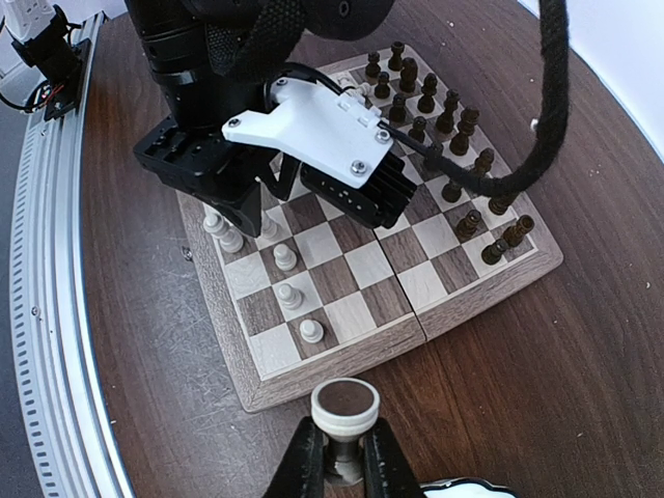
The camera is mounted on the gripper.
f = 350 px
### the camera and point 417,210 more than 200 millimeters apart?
yes

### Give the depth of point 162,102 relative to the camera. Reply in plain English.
That's 375 millimeters.

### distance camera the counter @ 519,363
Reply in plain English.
About 254 millimeters from the camera.

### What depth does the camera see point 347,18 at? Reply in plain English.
Somewhere near 95 millimeters.

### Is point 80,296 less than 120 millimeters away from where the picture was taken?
no

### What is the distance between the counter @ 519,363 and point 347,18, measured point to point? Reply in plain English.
Looks like 275 millimeters.

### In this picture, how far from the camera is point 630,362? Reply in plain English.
I'd say 243 millimeters.

